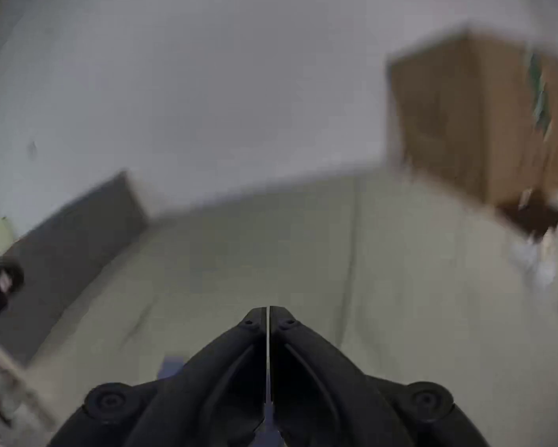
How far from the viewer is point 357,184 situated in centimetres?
75.9

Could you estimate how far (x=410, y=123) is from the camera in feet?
2.74

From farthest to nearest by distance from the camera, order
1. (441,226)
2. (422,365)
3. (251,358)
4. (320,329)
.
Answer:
1. (441,226)
2. (320,329)
3. (422,365)
4. (251,358)

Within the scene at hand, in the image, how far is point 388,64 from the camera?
0.76 m

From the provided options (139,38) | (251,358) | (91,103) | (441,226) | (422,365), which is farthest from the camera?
(91,103)

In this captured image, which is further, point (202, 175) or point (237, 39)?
point (202, 175)

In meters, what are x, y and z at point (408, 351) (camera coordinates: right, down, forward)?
(0.184, 0.179, 0.250)

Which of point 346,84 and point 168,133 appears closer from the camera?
point 346,84

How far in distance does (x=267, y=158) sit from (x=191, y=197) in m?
0.50

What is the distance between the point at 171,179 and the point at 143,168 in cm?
20.3

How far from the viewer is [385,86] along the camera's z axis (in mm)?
820

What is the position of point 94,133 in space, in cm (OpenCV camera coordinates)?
(-117.7, -57.5, 102.5)

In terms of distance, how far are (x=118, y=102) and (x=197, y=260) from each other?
107.7cm

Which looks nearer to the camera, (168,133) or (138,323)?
(138,323)

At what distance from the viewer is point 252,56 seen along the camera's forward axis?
0.81 m

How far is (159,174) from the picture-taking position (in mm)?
1151

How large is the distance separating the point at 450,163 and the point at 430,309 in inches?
22.46

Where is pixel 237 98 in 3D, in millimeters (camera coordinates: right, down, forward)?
(-187, -577, 914)

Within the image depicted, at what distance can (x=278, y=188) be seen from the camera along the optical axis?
3.194ft

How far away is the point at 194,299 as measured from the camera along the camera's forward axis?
1.608 ft

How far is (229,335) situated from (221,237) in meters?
0.67

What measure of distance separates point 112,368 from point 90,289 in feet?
1.76

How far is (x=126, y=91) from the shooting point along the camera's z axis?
896 mm
